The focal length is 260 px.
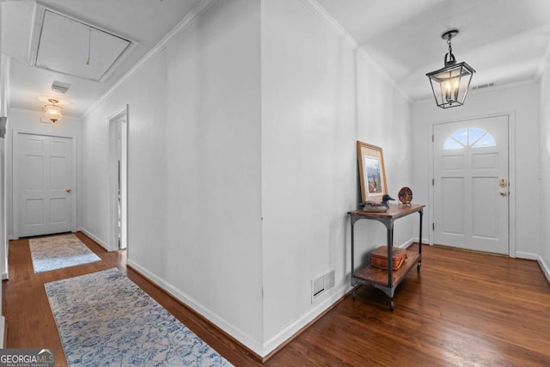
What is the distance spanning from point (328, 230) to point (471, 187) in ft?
10.7

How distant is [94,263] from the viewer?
351cm

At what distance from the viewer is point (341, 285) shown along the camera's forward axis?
246cm

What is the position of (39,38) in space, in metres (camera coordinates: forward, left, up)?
(2.52, 2.32, 1.43)

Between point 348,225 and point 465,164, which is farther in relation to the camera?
point 465,164

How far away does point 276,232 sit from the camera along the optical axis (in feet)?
5.81

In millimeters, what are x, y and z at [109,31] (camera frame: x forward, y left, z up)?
(2441, 1584, 1456)

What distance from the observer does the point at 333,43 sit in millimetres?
2359

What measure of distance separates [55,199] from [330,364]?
20.9 feet

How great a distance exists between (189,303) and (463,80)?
344 centimetres

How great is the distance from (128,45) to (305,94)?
2063 millimetres

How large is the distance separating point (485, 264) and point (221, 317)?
11.8 ft

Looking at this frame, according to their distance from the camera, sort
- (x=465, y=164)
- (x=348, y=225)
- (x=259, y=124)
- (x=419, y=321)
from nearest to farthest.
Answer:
(x=259, y=124) → (x=419, y=321) → (x=348, y=225) → (x=465, y=164)

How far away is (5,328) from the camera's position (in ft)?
6.40

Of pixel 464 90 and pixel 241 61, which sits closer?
pixel 241 61

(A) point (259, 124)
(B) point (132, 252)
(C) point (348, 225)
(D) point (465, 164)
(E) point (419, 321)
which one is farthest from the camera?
(D) point (465, 164)

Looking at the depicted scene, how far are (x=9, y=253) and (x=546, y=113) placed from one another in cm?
772

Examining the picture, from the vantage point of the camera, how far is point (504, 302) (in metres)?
2.38

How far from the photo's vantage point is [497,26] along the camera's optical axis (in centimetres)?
238

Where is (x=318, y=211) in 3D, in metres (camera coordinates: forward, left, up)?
(2.16, -0.37, -0.23)

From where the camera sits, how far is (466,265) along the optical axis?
341 centimetres

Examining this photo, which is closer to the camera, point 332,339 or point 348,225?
point 332,339

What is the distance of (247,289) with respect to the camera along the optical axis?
1.77 metres
